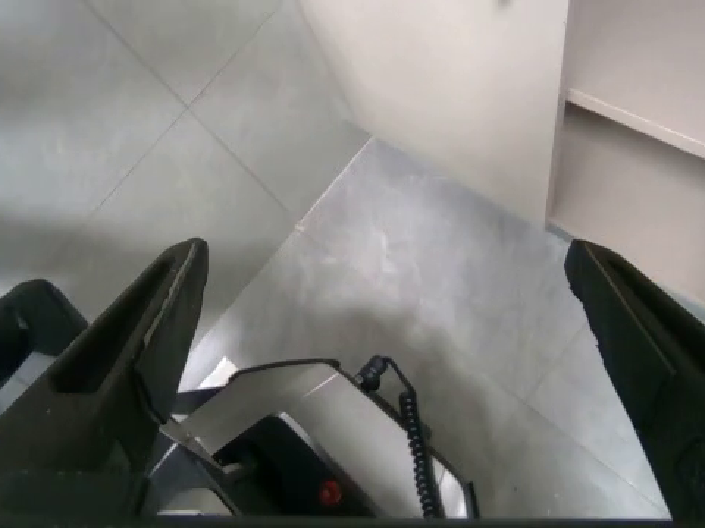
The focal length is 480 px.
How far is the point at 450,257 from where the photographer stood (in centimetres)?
93.2

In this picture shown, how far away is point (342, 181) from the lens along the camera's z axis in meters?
1.06

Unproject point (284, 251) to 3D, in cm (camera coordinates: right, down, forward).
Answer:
(-15.0, -2.7, 105.1)

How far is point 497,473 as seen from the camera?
0.79 m

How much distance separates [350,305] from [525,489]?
441 mm

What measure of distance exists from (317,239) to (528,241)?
1.392 feet

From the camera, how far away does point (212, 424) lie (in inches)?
29.22

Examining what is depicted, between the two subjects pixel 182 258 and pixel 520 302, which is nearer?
pixel 182 258

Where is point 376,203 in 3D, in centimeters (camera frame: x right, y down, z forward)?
(5.0, -12.8, 101.5)

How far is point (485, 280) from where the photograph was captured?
90.0cm

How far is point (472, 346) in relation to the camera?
34.14 inches

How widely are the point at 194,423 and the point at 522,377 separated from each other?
547mm

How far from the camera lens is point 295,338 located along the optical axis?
0.98 m

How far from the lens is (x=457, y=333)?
88.2 cm

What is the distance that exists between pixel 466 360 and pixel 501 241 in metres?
0.24

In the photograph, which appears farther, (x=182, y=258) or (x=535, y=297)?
(x=535, y=297)

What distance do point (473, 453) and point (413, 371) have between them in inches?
6.71

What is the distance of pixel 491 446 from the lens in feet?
2.64

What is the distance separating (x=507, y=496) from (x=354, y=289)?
1.484 feet

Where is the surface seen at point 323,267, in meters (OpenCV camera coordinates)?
(-0.061, 0.008, 1.006)

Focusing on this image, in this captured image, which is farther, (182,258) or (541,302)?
(541,302)
